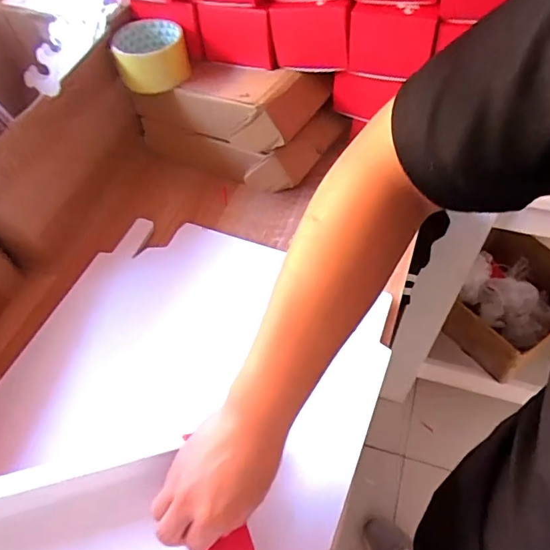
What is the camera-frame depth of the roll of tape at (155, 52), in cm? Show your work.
Edges: (112, 54), (188, 55)
Actual span parallel to the image plane ≈ 9.0 cm
Span in the image = √((188 - 112)² + (55 - 54)²) = 76 px
Focal length ≈ 470 px
Distance = focal length · actual span / span in the image = 470 · 9.0 / 76 = 55.7 cm
